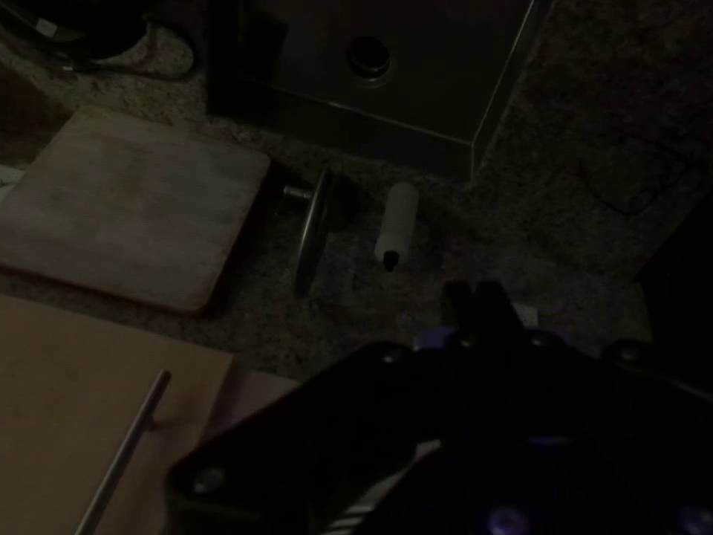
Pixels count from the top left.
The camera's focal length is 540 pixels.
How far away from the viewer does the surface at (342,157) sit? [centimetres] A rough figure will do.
106 cm

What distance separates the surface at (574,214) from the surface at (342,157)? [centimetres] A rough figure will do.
46 cm

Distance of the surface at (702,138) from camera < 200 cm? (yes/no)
yes

